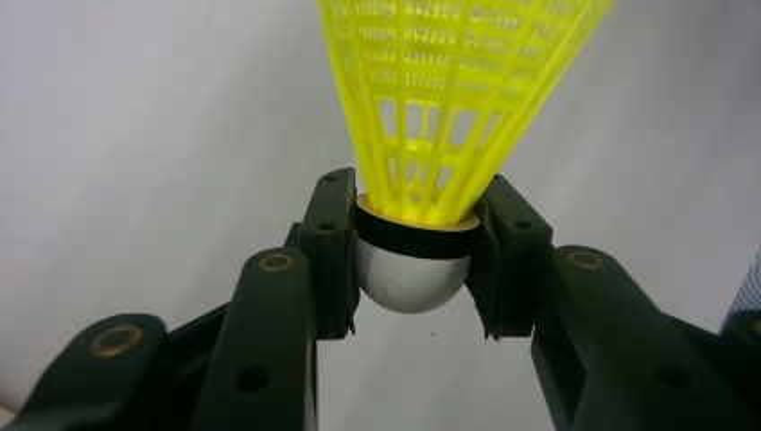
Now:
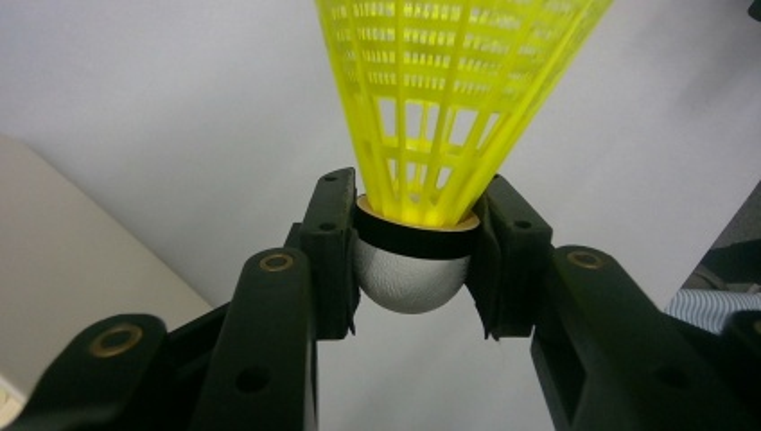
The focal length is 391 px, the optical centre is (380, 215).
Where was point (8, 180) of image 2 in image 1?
out of view
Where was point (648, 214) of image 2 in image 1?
[683, 172]
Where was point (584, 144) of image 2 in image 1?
[574, 93]
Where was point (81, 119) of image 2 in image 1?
out of view
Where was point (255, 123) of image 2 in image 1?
[95, 165]
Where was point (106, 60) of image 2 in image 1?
out of view
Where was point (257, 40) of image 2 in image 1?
[70, 44]
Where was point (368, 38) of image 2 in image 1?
moved
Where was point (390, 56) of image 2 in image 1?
moved
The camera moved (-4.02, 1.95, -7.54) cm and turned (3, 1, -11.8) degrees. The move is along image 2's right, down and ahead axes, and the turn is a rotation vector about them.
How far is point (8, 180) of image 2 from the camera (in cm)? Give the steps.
Match in image 1: out of view, so can't triangulate
Depth by eye ~ 18.1 cm
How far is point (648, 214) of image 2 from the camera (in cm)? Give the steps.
Match in image 1: (683, 172)
Lens distortion: small
With the camera's turn undone = (683, 172) rotated by (-3, -1, 11.8) degrees = (672, 254)
Disparity in y = 254 - 214 = 40 px
Pixels from centre = 254 - 215 = 39 px
Depth = (focal length * move down - pixels from centre * move ahead) / disparity = (391 * 1.95 - 39 * (-7.54)) / 40 = (762.45 - (-294.06)) / 40 = 1056.51 / 40 = 26.4 cm
